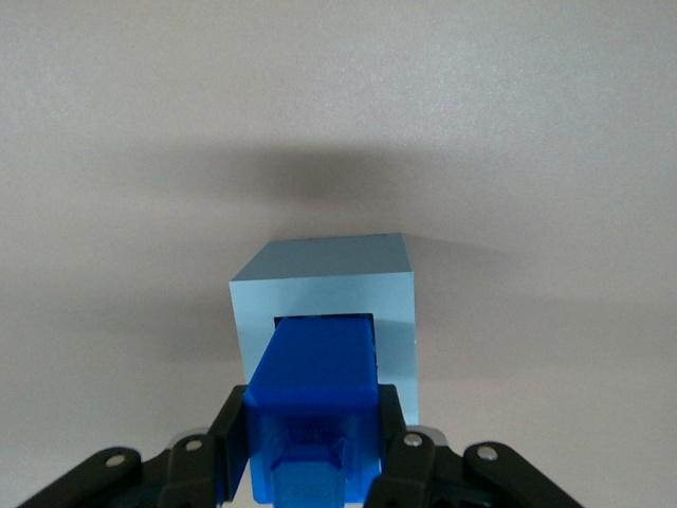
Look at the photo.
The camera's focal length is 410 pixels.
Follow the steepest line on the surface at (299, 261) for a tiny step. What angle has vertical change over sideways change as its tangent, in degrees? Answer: 90
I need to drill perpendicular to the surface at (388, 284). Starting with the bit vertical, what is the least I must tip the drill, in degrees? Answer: 2
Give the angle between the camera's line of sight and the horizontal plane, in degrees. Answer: 73
